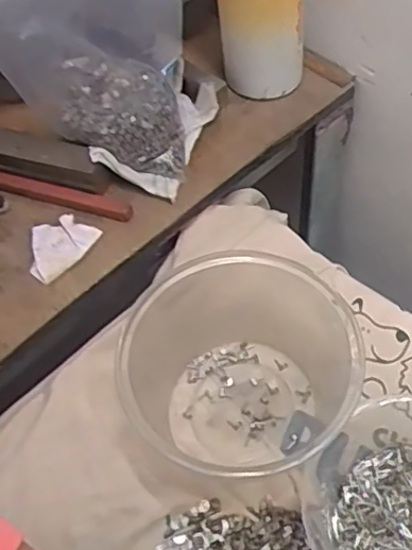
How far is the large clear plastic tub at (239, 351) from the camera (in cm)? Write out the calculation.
Edge pixels: (115, 365), (365, 365)
True size ≈ 16.5 cm
Size in the image = 365 - 115 = 250 px
Focal length ≈ 640 px
Depth = focal length · true size / size in the image = 640 · 16.5 / 250 = 42.2 cm
